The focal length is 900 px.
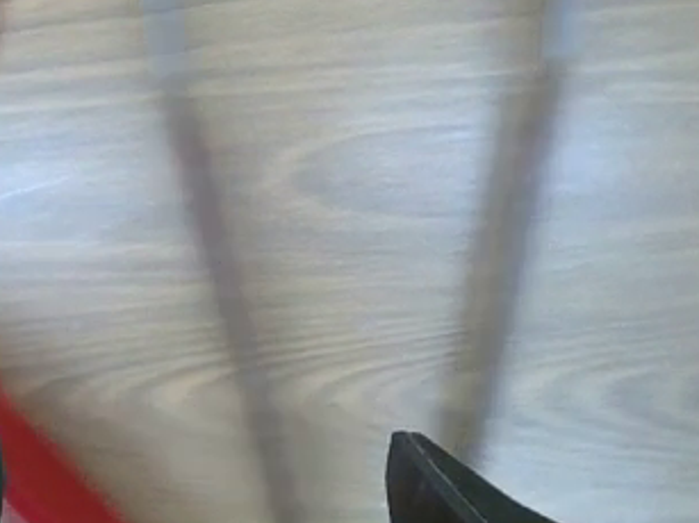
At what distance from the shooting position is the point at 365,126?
0.279 m

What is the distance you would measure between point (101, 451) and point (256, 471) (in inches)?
1.96

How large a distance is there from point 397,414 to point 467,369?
2.6 cm

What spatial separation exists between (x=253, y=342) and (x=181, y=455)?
0.141ft

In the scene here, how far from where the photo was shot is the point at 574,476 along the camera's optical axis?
284 millimetres

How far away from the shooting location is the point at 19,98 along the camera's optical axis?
0.889 ft

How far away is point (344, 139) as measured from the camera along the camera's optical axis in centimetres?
27.8

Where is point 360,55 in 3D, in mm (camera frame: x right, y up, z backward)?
(3, 62, -279)

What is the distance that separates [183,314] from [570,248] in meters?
0.120

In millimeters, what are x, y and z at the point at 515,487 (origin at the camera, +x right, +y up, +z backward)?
(51, -71, -282)

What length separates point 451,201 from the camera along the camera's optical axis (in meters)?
0.281

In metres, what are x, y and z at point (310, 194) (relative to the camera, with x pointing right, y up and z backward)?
(-0.012, 0.020, -0.278)

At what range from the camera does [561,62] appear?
0.928 feet

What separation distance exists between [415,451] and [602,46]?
7.36 inches

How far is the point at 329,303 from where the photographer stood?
0.278m

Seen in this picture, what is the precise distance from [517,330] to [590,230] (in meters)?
0.037

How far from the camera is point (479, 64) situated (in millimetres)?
281

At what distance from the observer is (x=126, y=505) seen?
27.3cm
